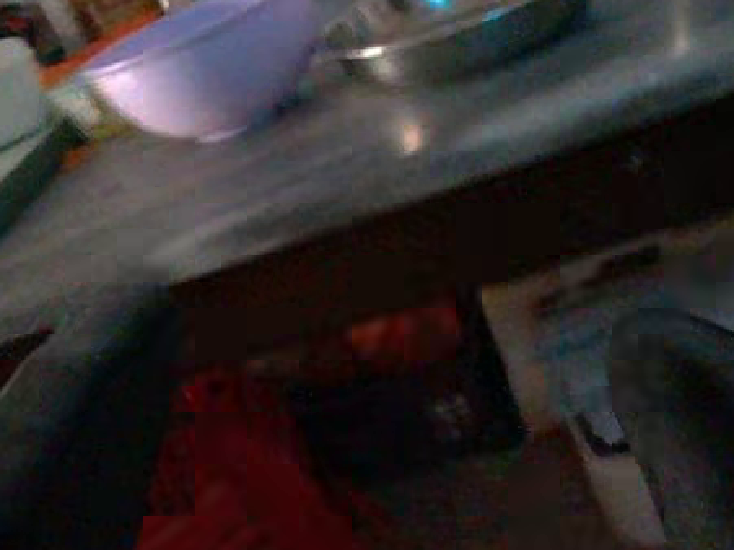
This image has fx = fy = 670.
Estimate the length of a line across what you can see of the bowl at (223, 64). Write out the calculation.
Real span ~ 12.0 cm
Endpoints: (119, 113), (318, 20)
Span in the image = sqrt((318 - 119)**2 + (113 - 20)**2) = 220 px
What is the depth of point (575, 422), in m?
0.767
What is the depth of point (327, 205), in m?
0.273
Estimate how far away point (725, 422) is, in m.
0.074
